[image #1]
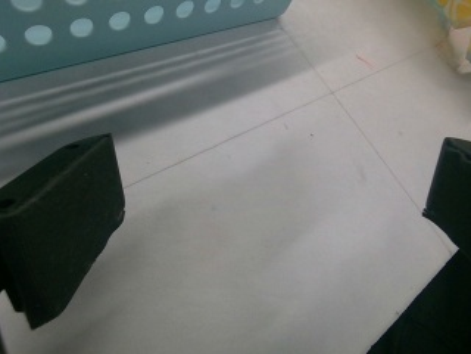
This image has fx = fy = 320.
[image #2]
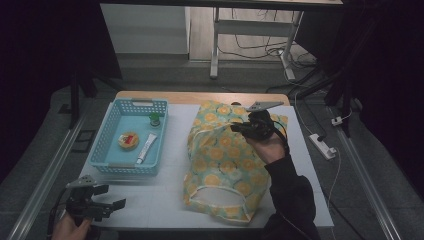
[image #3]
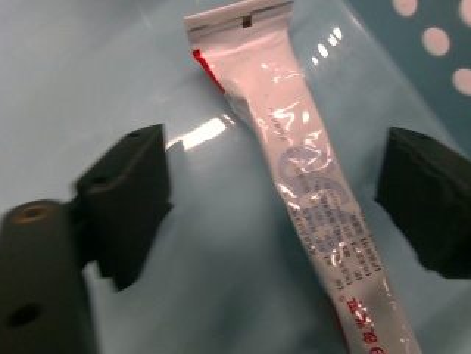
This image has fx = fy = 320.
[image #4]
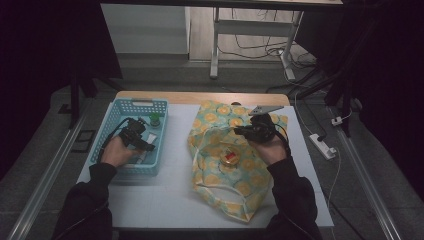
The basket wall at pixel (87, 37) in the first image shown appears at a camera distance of 0.13 m.
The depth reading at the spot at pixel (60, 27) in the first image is 0.12 m.
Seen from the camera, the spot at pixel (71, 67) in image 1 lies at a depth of 0.14 m.
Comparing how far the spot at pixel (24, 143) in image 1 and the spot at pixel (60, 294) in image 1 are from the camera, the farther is the spot at pixel (24, 143) in image 1.
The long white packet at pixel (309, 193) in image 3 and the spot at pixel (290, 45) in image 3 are 0.05 m apart.
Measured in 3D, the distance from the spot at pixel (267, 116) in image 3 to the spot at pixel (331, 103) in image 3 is 0.03 m.
